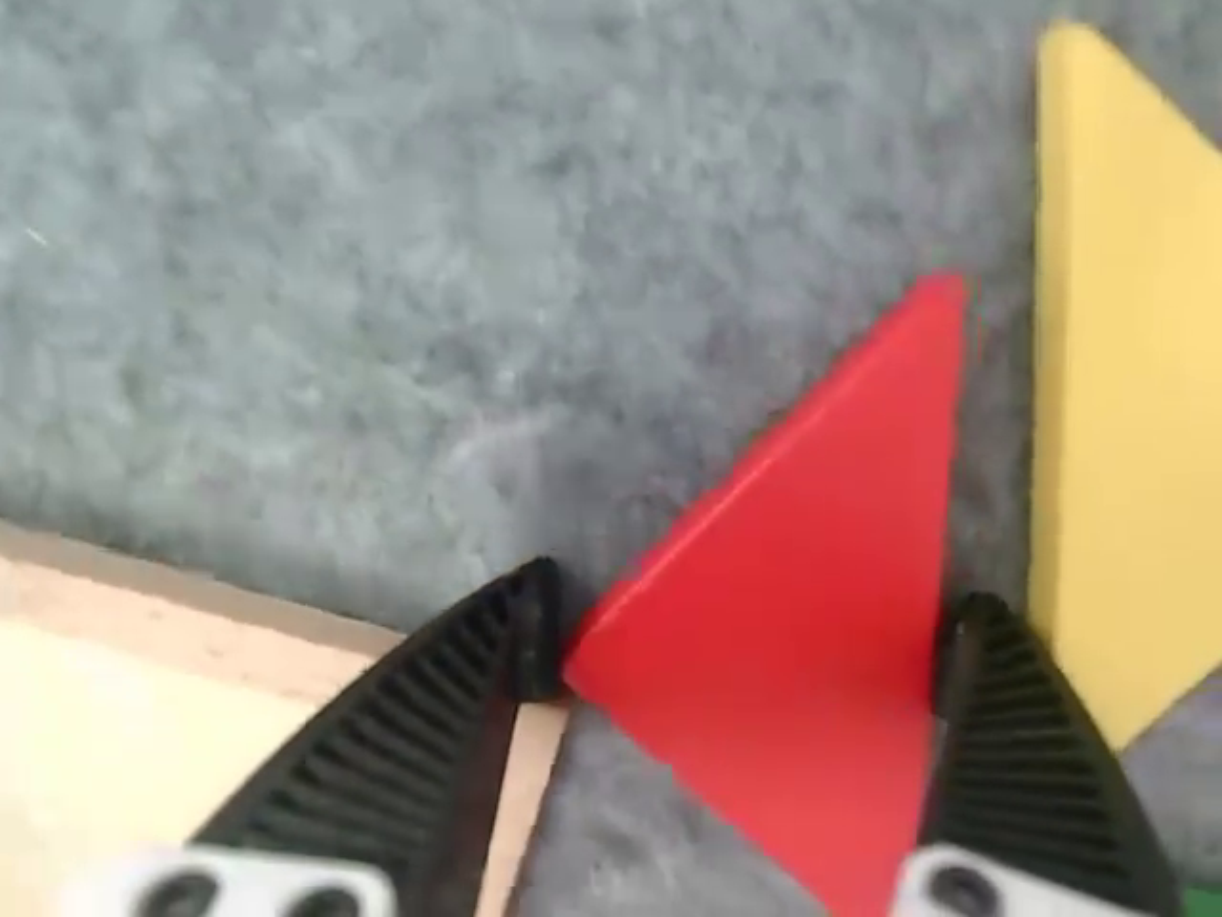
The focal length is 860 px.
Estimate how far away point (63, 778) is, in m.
0.13
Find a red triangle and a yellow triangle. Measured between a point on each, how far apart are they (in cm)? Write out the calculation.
Red triangle: at (760, 654), depth ≈ 11.6 cm
Yellow triangle: at (1127, 501), depth ≈ 10.9 cm
Offset in the image plane ≈ 5.0 cm
Depth offset = 11.6 − 10.9 = 0.7 cm
Distance = √(offset in the image plane² + depth offset²) = √(5.0² + 0.7²) = 5.0 cm
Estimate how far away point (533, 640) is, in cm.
10.9
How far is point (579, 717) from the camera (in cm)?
12.6
